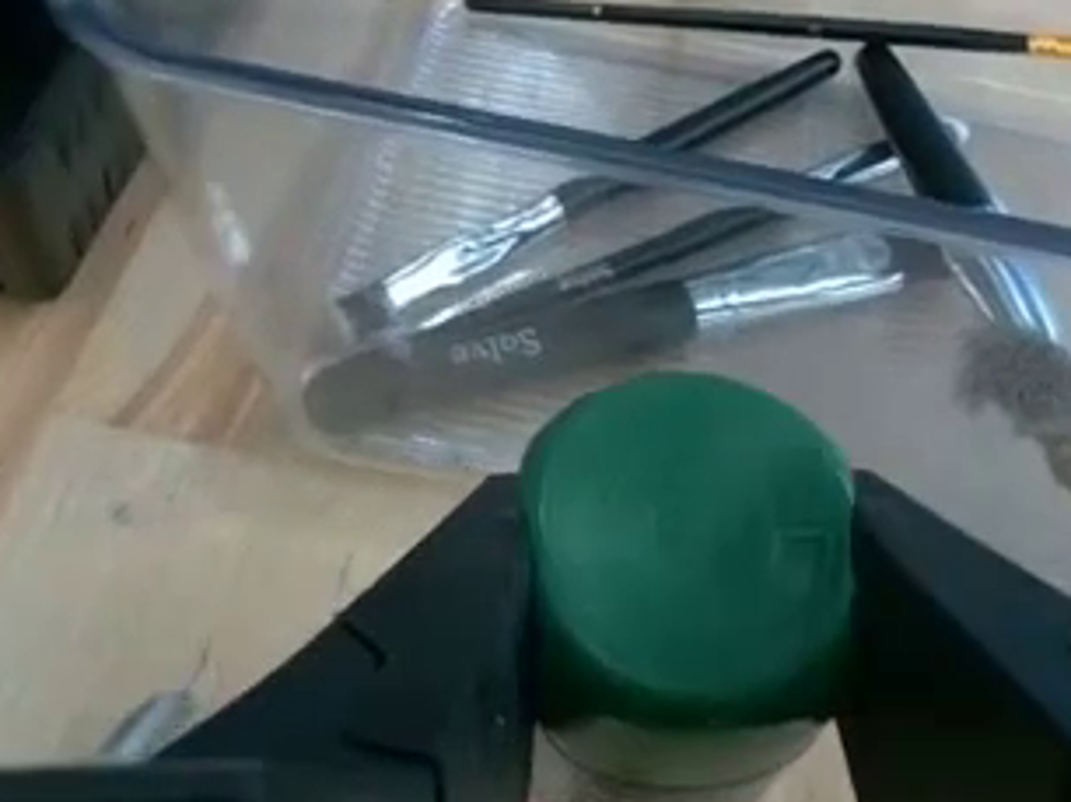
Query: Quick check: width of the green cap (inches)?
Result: The real-world width of the green cap is close to 1.0 inches.
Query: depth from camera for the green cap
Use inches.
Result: The green cap sits 3.7 inches from the camera.
